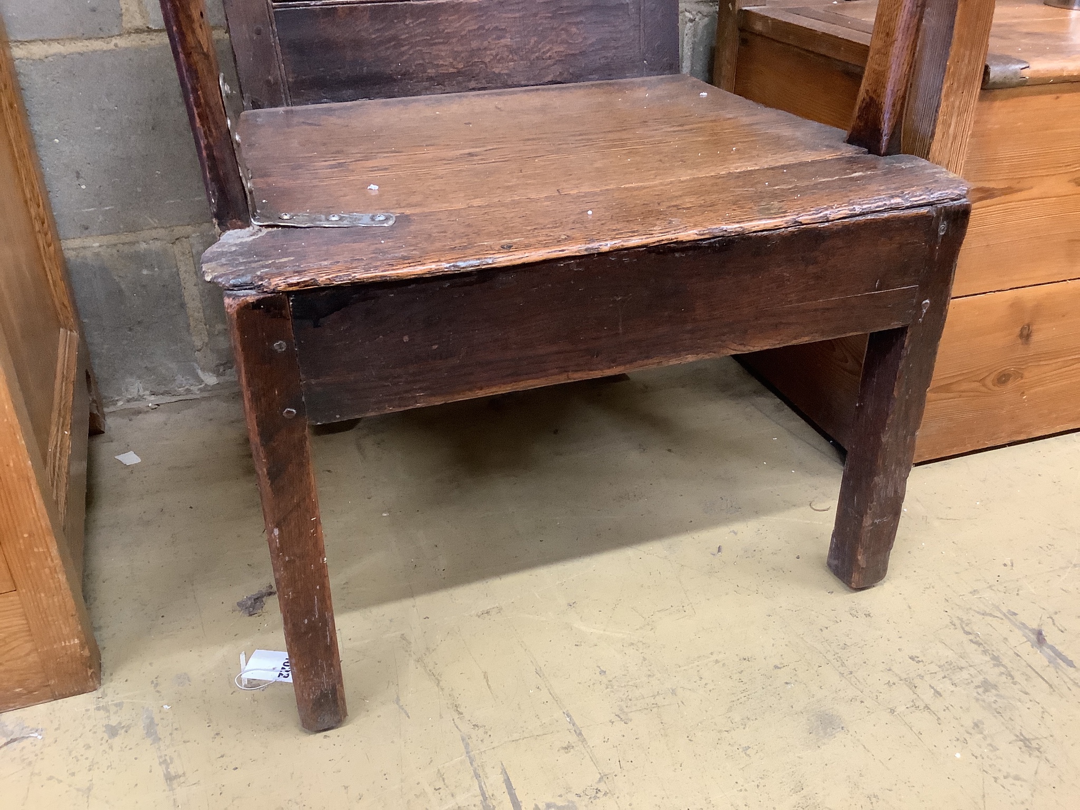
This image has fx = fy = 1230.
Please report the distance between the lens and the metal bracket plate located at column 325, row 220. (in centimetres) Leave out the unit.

97.4

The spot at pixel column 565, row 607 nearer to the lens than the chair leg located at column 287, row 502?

no

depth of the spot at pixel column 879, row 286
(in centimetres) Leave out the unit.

105.6

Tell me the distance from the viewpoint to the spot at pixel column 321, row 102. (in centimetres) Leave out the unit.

133.7

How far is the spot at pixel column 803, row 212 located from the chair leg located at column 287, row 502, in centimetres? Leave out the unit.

47.4

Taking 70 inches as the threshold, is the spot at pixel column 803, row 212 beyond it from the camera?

no

